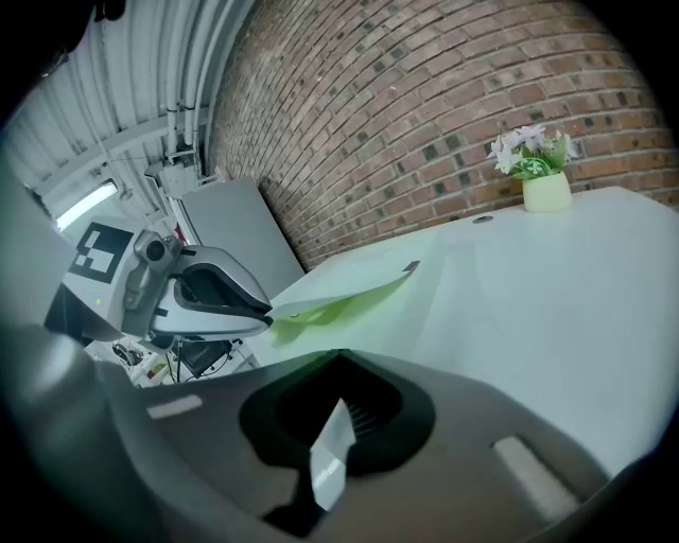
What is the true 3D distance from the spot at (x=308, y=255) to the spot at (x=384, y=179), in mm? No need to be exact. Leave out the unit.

741

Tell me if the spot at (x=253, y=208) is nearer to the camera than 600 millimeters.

no

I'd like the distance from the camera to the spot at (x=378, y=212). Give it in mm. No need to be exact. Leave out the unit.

626

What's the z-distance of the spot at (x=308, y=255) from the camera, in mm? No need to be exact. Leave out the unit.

1125

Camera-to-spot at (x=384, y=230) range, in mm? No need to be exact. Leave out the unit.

654

